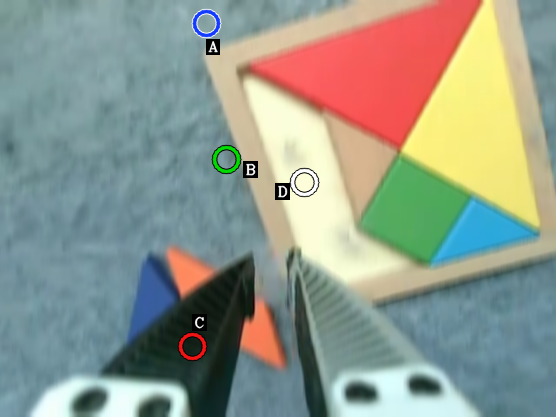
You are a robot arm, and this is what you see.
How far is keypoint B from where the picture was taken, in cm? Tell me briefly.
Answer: Keypoint B sits 17.0 cm from the camera.
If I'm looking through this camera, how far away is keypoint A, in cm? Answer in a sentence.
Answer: Seen from the camera, keypoint A lies at a depth of 15.9 cm.
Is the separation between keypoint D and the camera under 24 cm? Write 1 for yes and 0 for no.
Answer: 1
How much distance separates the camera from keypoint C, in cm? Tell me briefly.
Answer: Keypoint C appears at a camera distance of 9.0 cm.
